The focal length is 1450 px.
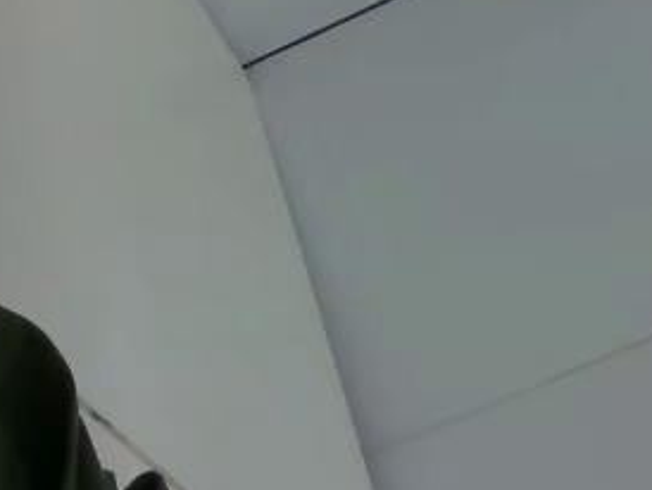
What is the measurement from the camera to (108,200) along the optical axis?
694mm

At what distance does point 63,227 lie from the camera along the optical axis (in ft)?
2.019

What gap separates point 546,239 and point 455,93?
160 millimetres

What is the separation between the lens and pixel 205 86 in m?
1.054

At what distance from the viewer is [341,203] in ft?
3.828

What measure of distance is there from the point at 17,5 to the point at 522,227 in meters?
0.514

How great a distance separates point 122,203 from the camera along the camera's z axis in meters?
0.715

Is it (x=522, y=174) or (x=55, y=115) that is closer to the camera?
(x=55, y=115)

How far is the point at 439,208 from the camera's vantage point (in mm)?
1130

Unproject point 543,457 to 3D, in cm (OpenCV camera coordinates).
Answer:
(15.0, 14.7, 100.5)

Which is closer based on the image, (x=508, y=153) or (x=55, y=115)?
(x=55, y=115)

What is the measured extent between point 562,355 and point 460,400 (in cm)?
8.0

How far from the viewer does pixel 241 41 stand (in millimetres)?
1232

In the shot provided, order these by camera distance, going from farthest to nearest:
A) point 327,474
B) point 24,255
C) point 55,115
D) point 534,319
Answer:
1. point 534,319
2. point 327,474
3. point 55,115
4. point 24,255

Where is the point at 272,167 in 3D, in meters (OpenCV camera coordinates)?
(-0.044, -0.063, 1.184)

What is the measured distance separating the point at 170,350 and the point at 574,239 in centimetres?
46.3

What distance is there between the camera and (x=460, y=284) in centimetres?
109.2

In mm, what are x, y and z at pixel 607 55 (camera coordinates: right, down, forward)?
(219, -147, 1133)

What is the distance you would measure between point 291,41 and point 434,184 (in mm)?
203

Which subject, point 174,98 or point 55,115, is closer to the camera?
point 55,115

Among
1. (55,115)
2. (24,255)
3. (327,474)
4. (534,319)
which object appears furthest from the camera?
(534,319)

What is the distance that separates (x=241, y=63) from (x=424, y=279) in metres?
0.281

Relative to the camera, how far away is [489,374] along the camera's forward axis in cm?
104.9
